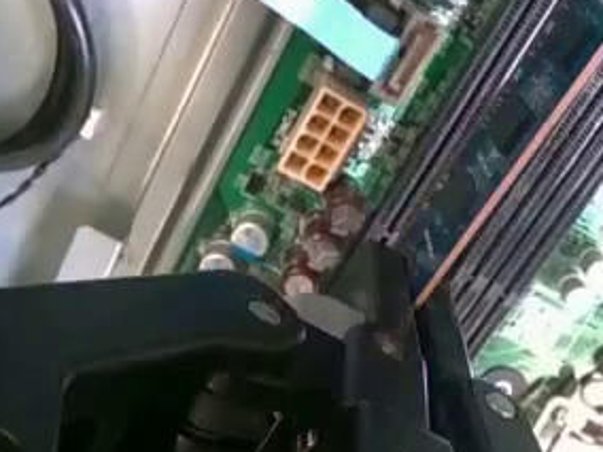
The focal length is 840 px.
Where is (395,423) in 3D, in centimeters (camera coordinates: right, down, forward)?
(1.1, 2.3, 9.6)

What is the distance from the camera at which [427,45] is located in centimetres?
15.4

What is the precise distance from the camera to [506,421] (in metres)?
0.115

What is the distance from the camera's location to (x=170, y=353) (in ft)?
0.309

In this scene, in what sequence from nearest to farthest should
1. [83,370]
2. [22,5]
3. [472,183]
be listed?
[83,370]
[472,183]
[22,5]

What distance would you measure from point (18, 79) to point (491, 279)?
0.108 metres

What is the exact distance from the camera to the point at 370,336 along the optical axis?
0.121 m

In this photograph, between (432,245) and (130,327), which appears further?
(432,245)

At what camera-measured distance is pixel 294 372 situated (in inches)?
4.29

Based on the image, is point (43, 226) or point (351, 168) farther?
point (43, 226)

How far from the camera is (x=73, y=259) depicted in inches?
7.41

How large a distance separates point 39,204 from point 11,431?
12.9cm

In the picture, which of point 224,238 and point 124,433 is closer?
point 124,433

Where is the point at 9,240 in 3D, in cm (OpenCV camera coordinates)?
(-6.6, 0.4, 19.8)

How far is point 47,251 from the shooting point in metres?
0.198

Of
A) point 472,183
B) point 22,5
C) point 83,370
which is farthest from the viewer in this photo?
point 22,5

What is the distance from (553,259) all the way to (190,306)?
102mm

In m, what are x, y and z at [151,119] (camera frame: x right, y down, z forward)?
(-0.032, -0.022, 0.186)

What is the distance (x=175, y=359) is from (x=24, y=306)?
0.017 meters

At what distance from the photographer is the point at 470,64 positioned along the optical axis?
0.524 feet

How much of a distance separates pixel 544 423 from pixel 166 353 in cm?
12.4

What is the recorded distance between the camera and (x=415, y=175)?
166mm

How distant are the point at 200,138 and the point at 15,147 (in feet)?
0.125
